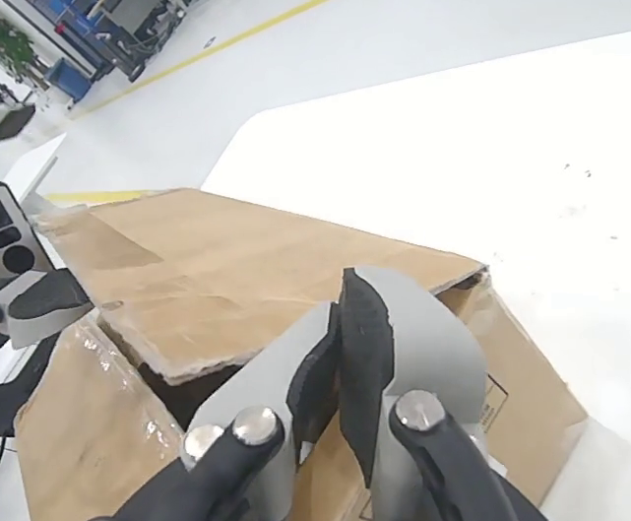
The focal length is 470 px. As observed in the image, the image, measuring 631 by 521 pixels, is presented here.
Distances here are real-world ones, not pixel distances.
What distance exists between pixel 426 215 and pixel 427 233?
0.023 meters

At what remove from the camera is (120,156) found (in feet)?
12.326

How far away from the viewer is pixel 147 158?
3.378 metres

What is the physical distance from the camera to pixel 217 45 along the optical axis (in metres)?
3.831

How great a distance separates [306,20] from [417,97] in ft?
8.742

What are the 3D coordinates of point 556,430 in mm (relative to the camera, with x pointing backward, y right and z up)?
(-230, 126, -89)

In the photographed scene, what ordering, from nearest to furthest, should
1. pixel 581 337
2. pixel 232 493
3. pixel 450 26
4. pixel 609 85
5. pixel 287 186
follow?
pixel 232 493 < pixel 581 337 < pixel 609 85 < pixel 287 186 < pixel 450 26

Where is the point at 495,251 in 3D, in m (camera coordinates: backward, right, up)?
(-0.369, 0.143, 0.008)

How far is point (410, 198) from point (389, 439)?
1.332ft

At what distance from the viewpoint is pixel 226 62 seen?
136.19 inches

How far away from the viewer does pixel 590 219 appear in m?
0.329

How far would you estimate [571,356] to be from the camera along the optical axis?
0.284 meters

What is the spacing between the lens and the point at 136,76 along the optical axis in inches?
194.01

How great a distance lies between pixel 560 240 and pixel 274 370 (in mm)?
305

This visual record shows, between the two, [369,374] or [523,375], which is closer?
[369,374]

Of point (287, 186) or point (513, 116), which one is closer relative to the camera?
point (513, 116)

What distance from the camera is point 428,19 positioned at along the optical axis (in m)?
1.985

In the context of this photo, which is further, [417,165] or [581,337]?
[417,165]

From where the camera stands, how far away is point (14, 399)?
1.862 meters

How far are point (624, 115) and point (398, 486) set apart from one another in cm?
39.3

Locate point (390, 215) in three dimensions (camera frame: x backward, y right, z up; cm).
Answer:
(-47.6, 7.3, 4.6)

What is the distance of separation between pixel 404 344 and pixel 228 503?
0.044 metres

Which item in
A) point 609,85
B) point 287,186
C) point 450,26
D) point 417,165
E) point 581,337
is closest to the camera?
point 581,337
